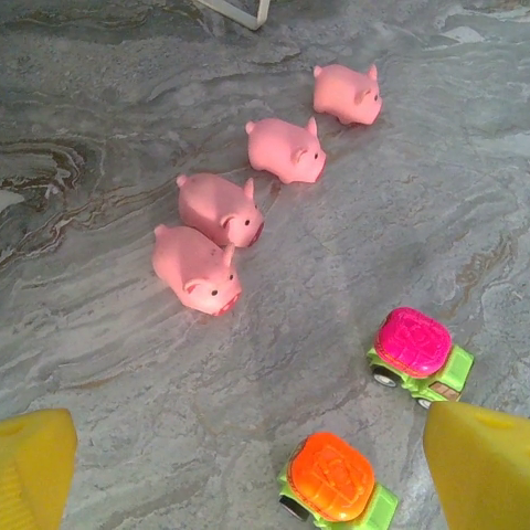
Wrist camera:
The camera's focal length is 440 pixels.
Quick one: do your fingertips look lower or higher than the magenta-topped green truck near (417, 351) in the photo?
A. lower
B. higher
A
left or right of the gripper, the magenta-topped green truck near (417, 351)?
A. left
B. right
B
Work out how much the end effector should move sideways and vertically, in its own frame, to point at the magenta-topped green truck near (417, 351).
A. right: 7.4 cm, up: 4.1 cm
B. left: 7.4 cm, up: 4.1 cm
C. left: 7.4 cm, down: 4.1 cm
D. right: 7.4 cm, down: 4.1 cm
D
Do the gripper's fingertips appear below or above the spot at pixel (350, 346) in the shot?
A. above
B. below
B
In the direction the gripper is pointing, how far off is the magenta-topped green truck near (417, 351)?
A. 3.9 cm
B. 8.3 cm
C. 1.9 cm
B
